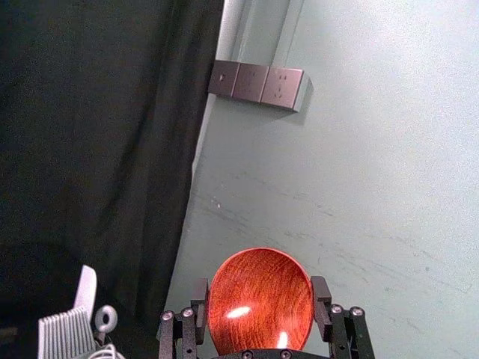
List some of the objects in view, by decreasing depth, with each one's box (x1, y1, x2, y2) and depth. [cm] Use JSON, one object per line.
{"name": "black curtain", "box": [0, 0, 223, 334], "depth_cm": 70.2}
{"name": "wall power socket", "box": [208, 61, 309, 112], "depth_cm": 67.1}

